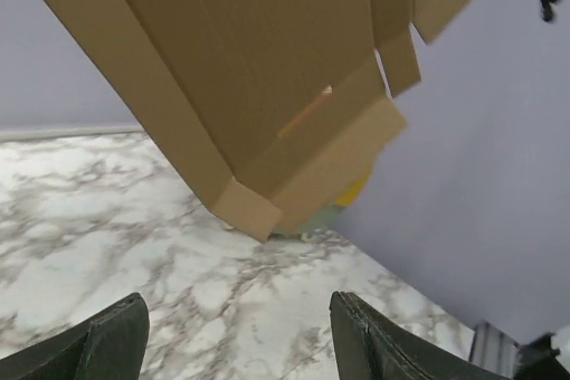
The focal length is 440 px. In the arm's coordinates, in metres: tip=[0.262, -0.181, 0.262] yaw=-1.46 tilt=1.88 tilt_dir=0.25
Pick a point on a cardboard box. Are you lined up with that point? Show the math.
Cardboard box: pixel (249, 75)
Going straight down, the gripper lands: below the picture
Error right in the picture ≈ -0.017 m
Error up in the picture ≈ 0.158 m
Picture right, in the arm's axes = (cos(yaw), sin(yaw)) = (cos(-1.46), sin(-1.46)) = (0.111, -0.994)
Picture up, in the arm's axes = (-sin(yaw), cos(yaw)) = (0.994, 0.111)
Move = error right * picture right + error up * picture up = -0.017 * (0.111, -0.994) + 0.158 * (0.994, 0.111) = (0.155, 0.034) m
Goal = tip + move = (0.262, -0.181) + (0.155, 0.034) = (0.417, -0.147) m
Length of the move = sqrt(0.155^2 + 0.034^2) = 0.159 m
Lined up (within 0.02 m)? 0.159 >= 0.02, so no
